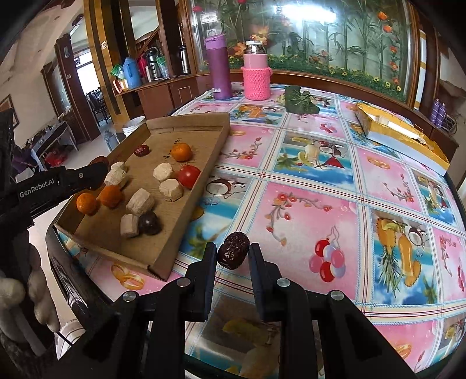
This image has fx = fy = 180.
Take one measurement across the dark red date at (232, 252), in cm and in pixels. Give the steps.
Actual span ~ 2.8 cm
Edges: (223, 267), (244, 233)
Span in the image = sqrt((244 - 223)**2 + (267 - 233)**2) = 40 px
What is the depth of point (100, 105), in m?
2.889
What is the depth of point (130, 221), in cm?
17.5
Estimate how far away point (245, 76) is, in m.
0.421
